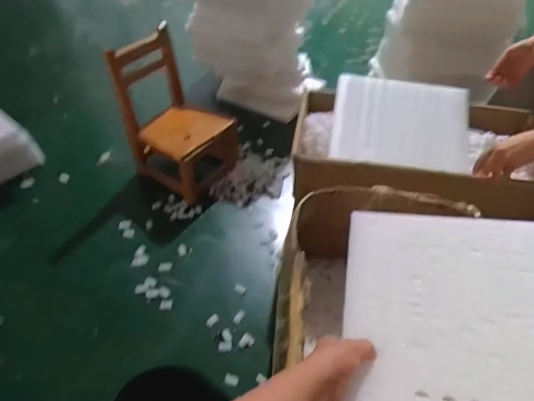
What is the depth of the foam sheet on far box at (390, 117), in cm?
105.3
